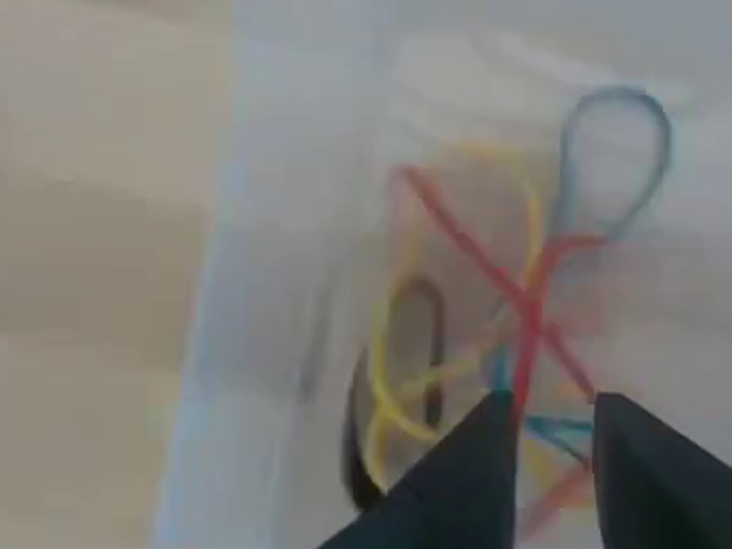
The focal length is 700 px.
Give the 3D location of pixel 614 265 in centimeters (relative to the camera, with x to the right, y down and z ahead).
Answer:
(6.4, -0.2, 17.5)

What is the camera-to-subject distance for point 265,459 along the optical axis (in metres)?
0.204

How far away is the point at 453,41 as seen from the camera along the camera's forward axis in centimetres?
17.6

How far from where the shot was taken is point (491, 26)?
0.173 meters

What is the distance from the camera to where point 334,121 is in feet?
0.610

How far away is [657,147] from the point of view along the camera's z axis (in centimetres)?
16.8

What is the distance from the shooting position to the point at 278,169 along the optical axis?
0.627ft

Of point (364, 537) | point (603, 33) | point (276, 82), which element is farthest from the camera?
point (276, 82)

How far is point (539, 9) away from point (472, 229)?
56 mm

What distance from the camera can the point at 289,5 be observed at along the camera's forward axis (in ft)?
0.605

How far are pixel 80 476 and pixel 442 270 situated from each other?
12.3 centimetres

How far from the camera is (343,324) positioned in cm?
19.3

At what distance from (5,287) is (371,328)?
103mm

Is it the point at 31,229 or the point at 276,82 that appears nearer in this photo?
the point at 276,82

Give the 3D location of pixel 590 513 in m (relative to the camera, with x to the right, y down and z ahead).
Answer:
(0.062, 0.066, 0.185)

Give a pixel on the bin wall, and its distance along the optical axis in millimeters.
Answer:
[276,246], 194 millimeters

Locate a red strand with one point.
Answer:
[526, 311]

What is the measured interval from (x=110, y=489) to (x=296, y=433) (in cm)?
5.9

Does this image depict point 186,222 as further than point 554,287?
Yes
